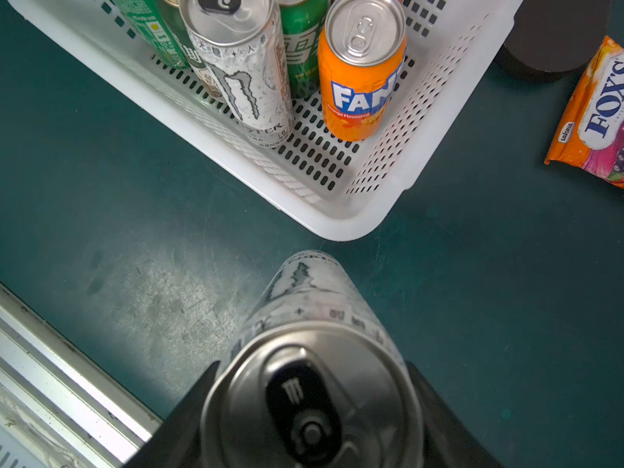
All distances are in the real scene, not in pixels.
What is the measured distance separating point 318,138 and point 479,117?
0.18 meters

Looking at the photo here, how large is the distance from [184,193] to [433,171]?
0.28 meters

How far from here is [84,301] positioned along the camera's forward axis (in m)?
0.29

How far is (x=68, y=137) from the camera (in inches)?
11.82

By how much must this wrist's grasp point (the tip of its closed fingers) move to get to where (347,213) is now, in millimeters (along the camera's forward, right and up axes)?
(106, 29, 64)

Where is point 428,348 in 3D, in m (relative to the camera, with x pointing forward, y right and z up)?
(0.288, 0.124, -0.115)

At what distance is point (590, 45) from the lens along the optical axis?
0.29 m

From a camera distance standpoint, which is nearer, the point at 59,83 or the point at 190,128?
the point at 190,128

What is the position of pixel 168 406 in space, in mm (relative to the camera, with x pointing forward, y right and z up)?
(283, -156, -174)

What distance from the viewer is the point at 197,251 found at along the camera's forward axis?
29.3 cm

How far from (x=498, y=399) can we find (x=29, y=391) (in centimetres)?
50.4

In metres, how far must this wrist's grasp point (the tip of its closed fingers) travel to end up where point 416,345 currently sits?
0.23

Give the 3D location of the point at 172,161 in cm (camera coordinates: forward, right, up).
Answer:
(29.9, -16.3, 7.9)

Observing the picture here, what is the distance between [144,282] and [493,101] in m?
0.44

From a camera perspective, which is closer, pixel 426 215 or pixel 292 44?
pixel 292 44

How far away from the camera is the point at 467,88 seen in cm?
19.3

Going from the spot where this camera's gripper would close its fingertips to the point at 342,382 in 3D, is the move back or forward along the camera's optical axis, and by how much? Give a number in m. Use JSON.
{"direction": "back", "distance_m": 0.032}

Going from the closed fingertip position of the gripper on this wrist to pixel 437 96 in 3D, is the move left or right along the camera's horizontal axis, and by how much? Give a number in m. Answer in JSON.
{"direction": "right", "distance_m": 0.098}

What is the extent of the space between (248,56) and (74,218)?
0.941ft

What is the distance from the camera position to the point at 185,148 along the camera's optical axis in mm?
300

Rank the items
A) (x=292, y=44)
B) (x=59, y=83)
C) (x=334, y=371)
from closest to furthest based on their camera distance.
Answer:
(x=334, y=371) < (x=292, y=44) < (x=59, y=83)

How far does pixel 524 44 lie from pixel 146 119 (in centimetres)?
43.2

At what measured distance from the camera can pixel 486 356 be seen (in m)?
0.29

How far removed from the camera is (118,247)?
0.29 meters

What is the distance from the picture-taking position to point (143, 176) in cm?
29.8

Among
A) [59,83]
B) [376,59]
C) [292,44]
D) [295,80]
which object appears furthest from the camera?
[59,83]

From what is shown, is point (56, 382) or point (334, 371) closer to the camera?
point (334, 371)
